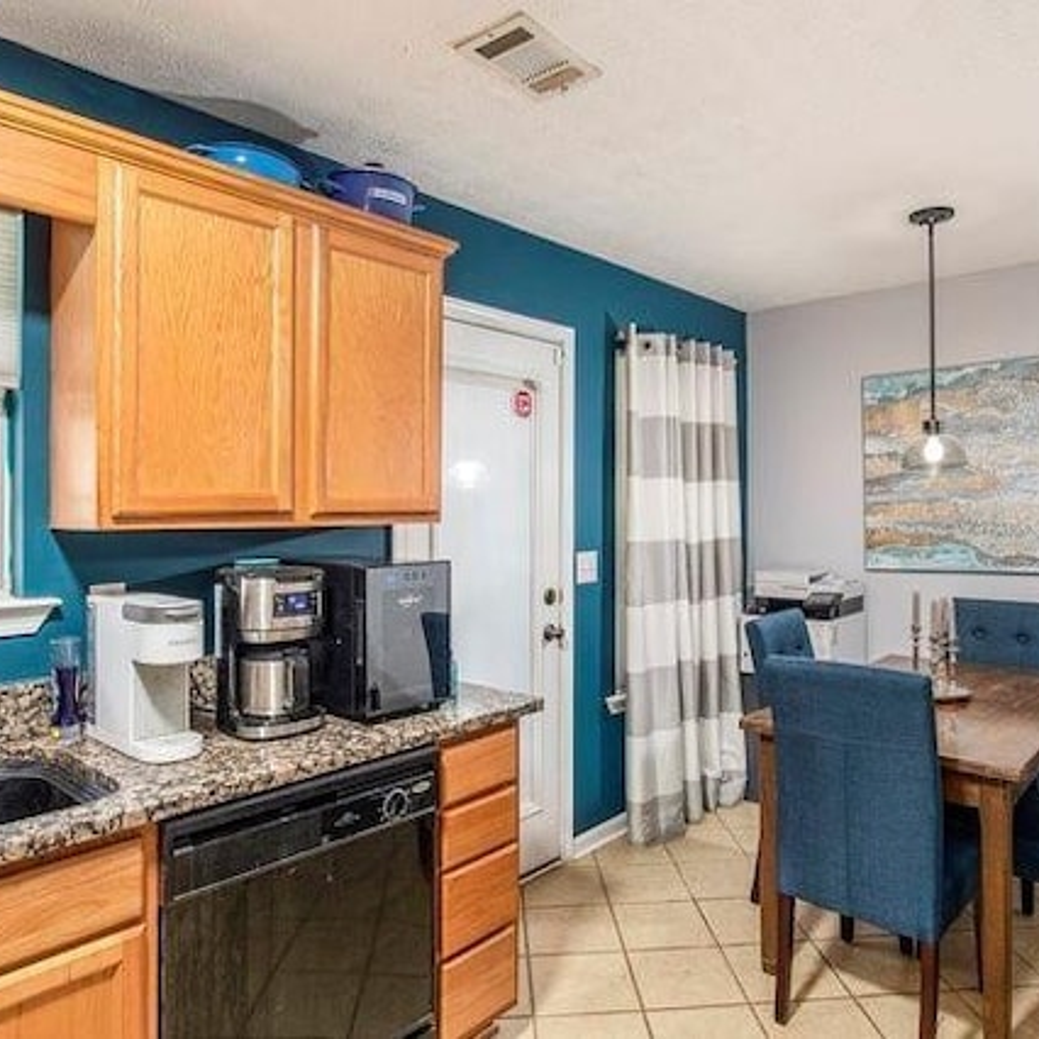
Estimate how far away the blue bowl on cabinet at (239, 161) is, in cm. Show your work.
Edge pixels: (186, 146), (303, 184)
Actual size ≈ 29.7 cm
Size in pixels = sqrt((303 - 186)^2 + (184 - 146)^2) = 123 px
Focal length ≈ 860 px
Distance = focal length * actual size / size in pixels = 860 * 29.7 / 123 = 207.7 cm
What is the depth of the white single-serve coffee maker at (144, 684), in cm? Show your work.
Edge pixels: (144, 591), (144, 763)
Actual size ≈ 37.3 cm
Size in pixels = 763 - 591 = 172 px
Distance = focal length * actual size / size in pixels = 860 * 37.3 / 172 = 186.5 cm
